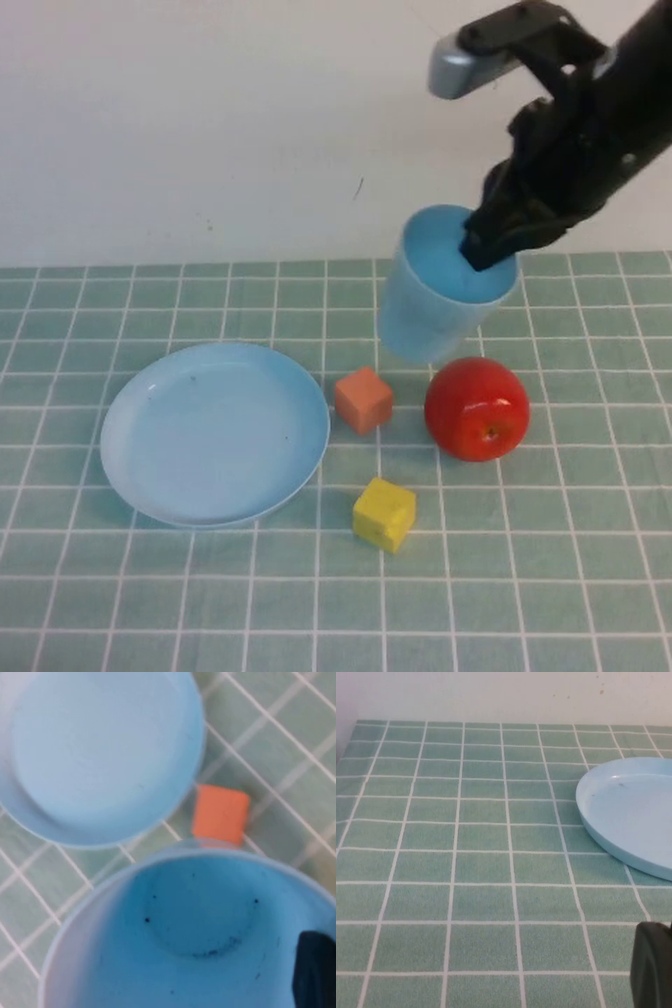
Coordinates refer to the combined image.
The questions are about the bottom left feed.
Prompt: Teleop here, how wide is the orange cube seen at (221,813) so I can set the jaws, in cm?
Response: 4 centimetres.

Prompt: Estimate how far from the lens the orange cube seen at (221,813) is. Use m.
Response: 0.32 metres.

